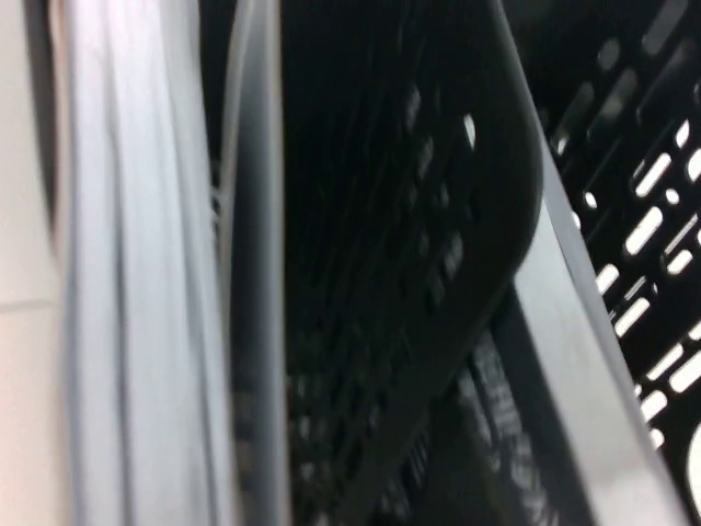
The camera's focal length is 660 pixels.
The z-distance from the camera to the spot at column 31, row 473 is 353 mm.
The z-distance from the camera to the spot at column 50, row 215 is 399 mm.
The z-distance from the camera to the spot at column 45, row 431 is 363 mm.
